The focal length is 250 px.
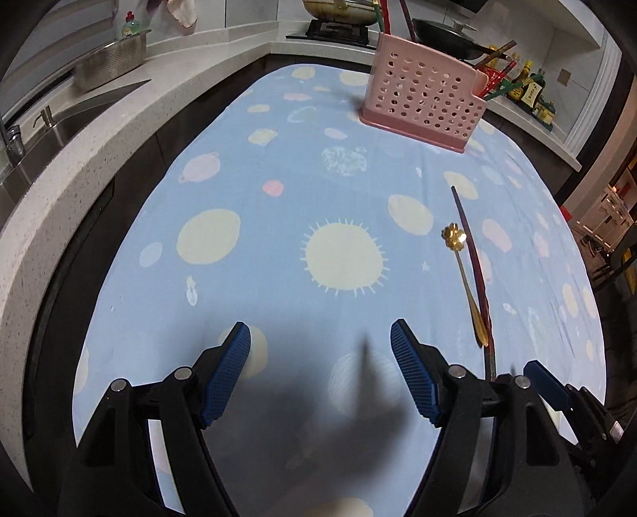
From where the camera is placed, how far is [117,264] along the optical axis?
0.154 meters

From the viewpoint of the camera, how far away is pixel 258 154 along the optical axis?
23.6cm

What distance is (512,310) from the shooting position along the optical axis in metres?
0.179

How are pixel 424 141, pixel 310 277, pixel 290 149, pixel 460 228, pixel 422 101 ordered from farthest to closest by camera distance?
pixel 424 141 → pixel 422 101 → pixel 290 149 → pixel 460 228 → pixel 310 277

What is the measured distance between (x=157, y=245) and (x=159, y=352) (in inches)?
3.42

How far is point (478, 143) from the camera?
372 mm

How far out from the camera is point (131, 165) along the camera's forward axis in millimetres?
209

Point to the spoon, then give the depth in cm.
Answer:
[464, 274], 19.4 cm

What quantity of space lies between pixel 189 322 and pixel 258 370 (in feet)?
0.181

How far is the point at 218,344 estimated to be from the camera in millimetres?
138

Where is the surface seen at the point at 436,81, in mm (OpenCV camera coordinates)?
(158, -237, 236)

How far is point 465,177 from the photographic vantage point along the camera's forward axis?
0.927 ft

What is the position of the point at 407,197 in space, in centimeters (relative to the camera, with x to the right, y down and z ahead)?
(9.1, -6.2, 23.5)

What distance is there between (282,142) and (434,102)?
22.2 centimetres

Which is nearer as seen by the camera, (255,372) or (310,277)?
(255,372)

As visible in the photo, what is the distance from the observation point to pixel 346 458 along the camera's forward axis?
109 mm

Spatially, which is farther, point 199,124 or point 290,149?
point 199,124

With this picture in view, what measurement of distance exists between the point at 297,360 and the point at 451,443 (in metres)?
0.110
